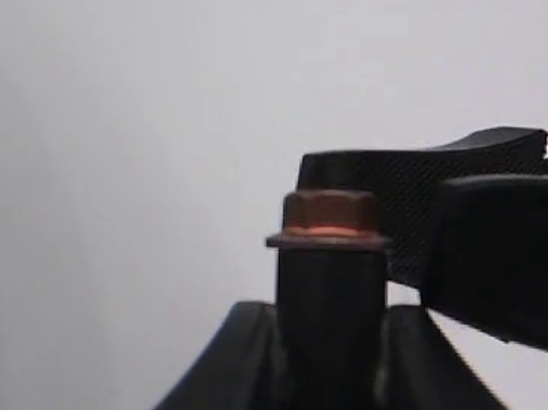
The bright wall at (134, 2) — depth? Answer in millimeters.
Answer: 937 millimeters
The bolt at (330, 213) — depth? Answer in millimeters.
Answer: 110 millimeters
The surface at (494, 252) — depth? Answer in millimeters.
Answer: 119 millimeters
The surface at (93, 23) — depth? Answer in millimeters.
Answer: 987 millimeters
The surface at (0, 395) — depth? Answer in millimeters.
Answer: 1197 millimeters
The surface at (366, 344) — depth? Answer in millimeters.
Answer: 107 millimeters
